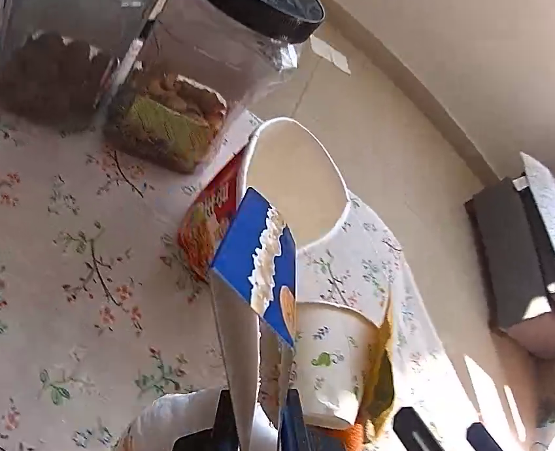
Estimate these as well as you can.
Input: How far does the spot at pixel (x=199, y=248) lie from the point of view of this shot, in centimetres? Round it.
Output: 27 centimetres
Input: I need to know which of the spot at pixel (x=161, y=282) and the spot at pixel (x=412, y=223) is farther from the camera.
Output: the spot at pixel (x=412, y=223)
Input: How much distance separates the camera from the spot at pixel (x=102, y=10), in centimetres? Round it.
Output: 20 centimetres
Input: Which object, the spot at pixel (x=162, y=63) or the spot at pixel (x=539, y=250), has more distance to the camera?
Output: the spot at pixel (x=539, y=250)
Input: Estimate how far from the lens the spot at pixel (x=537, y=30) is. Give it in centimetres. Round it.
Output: 124 centimetres
